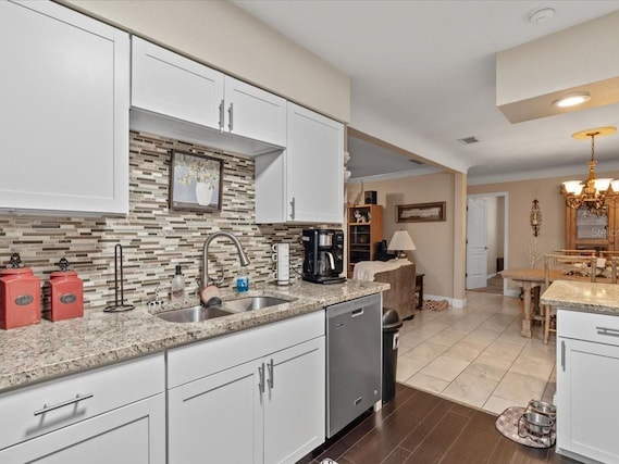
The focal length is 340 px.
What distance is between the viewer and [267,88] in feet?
6.76

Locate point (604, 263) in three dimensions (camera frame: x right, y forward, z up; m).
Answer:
(3.29, 3.96, -0.35)

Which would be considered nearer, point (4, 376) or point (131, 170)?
point (4, 376)

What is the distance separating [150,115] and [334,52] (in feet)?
4.74

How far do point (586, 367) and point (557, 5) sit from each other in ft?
6.45

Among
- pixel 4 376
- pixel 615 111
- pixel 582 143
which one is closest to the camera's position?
pixel 4 376

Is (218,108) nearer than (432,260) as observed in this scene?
Yes

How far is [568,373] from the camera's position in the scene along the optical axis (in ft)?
6.29

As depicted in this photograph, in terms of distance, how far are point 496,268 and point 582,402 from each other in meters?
8.36

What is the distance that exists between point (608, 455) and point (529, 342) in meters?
2.39

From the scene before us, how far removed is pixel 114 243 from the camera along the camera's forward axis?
5.37 feet

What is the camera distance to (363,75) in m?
2.74

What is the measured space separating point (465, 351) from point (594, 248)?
4008 millimetres

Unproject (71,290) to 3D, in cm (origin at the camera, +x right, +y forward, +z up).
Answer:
(-100, 138, -25)

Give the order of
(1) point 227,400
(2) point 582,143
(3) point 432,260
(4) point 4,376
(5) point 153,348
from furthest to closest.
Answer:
(3) point 432,260 > (2) point 582,143 > (1) point 227,400 > (5) point 153,348 > (4) point 4,376

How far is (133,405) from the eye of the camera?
1115 millimetres

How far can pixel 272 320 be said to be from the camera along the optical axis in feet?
5.27

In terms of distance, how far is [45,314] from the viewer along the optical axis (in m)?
1.39

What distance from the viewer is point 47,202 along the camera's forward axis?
1.22 metres

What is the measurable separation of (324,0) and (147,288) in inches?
72.2

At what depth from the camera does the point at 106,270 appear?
5.27 ft

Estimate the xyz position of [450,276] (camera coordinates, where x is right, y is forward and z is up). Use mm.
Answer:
(2501, 6161, -793)

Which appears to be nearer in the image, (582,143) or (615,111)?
(615,111)
